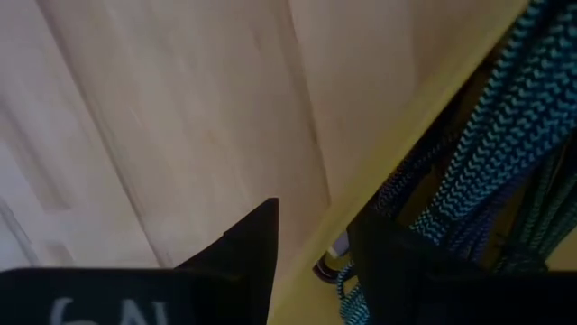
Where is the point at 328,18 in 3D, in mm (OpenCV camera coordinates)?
(17, -65, 129)

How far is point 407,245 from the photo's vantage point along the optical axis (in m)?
0.07

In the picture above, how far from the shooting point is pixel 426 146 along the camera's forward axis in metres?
0.13

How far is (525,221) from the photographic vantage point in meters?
0.12

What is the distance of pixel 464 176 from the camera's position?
117 millimetres

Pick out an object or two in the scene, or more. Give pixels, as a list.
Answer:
- teal braided USB-C cable (505, 117)

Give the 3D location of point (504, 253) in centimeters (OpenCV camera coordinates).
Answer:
(9.6, 3.9, 12.9)

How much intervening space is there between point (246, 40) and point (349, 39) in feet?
0.16

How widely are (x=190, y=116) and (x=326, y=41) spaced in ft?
0.28

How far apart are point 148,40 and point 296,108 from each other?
0.09m

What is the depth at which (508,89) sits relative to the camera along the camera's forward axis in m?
0.10

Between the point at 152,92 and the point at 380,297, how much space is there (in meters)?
0.15

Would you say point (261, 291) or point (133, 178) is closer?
point (261, 291)

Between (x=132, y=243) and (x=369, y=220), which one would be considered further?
(x=132, y=243)

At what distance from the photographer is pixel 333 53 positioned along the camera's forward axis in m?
0.13

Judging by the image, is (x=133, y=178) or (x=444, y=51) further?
(x=133, y=178)

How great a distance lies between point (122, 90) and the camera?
170 millimetres

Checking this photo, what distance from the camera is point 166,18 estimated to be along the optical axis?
5.80 inches
